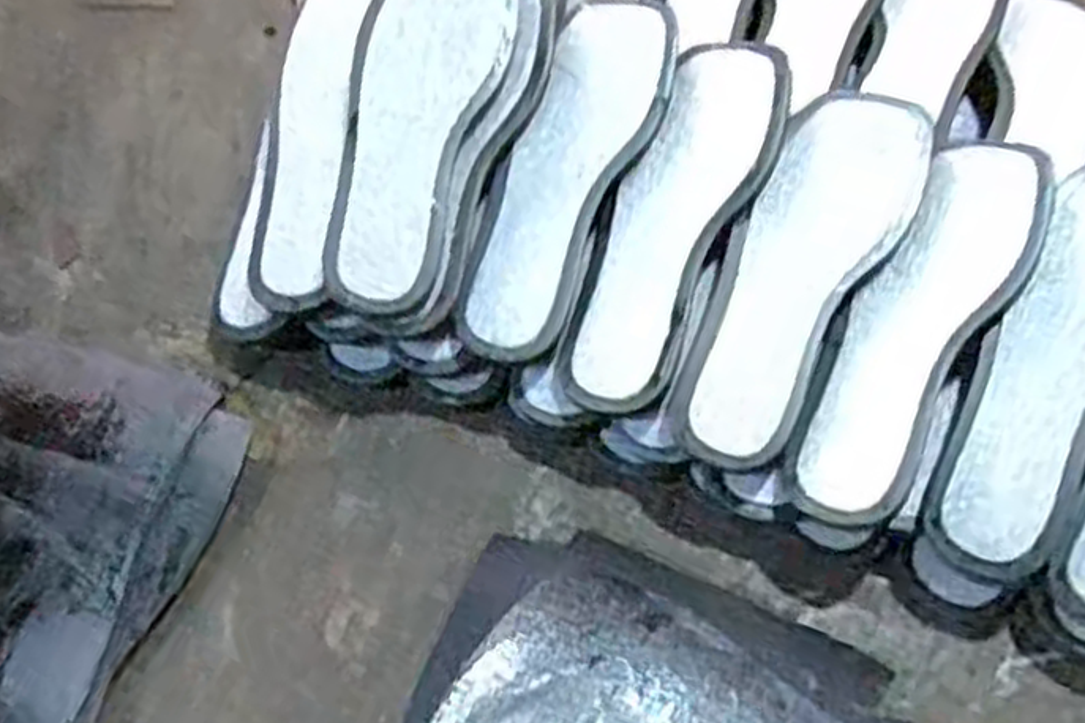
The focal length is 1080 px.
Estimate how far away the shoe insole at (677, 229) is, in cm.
61.4
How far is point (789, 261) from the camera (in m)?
0.60
